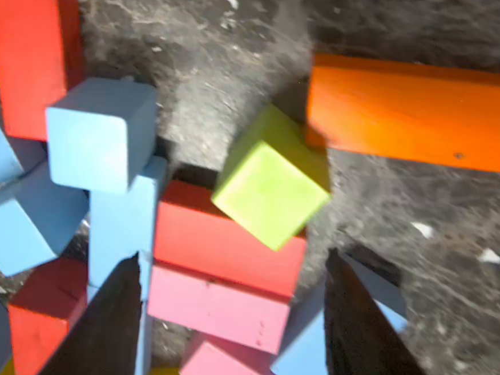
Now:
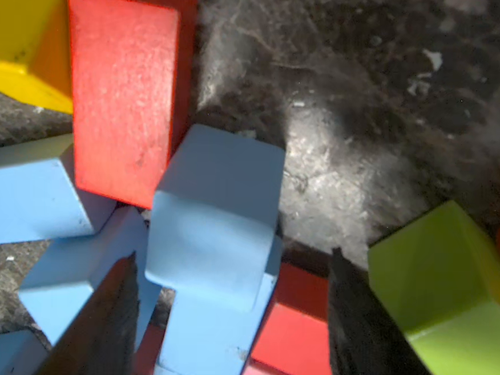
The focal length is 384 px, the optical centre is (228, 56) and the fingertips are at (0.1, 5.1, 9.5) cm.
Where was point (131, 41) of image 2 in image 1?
[29, 13]
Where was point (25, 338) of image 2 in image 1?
out of view
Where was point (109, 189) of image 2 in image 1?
[29, 131]
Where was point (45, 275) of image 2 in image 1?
out of view
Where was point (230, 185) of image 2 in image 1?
[103, 102]
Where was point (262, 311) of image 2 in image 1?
[154, 214]
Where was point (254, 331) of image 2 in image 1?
[151, 235]
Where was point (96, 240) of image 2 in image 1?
[26, 178]
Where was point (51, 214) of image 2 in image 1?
out of view
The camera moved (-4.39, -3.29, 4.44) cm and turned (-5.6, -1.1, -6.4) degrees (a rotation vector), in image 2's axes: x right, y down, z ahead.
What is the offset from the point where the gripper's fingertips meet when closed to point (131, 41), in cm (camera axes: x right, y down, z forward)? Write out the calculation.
Match in image 1: (29, 13)
Lens distortion: small
Without the rotation = (29, 13) rotated by (5.6, 1.1, 6.4) degrees = (43, -47)
Parallax in x = 43 - 131 = -88 px
Pixels from centre = 43 - 228 = -185 px
Depth = (focal length * move right - pixels from centre * move ahead) / parallax = (384 * (-4.39) - (-185) * 4.44) / (-88) = (-1685.76 - (-821.4)) / (-88) = -864.36 / (-88) = 9.8 cm
Right of the camera = (x - centre x) * depth / focal length = (131 - 228) * 9.8 / 384 = -2.5 cm
Down from the camera = (y - centre y) * depth / focal length = (41 - 56) * 9.8 / 384 = -0.4 cm
From the fingertips = (right, down, depth) - fingertips = (-2.5, -0.4, 9.8) - (0.1, 5.1, 9.5) = (-2.6, -5.5, 0.3) cm
If I closed now, would that point be between the fingertips? no
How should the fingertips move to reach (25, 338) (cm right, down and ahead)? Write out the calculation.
Match in image 1: out of view, so can't triangulate
Depth ≈ 17.6 cm
Right of the camera ≈ -9.3 cm
Down from the camera ≈ 12.1 cm
From the fingertips = (right, down, depth) - fingertips = (-9.3, 12.1, 17.6) - (0.1, 5.1, 9.5) = (-9.4, 7.0, 8.1) cm
If I closed now, would that point be between the fingertips? no
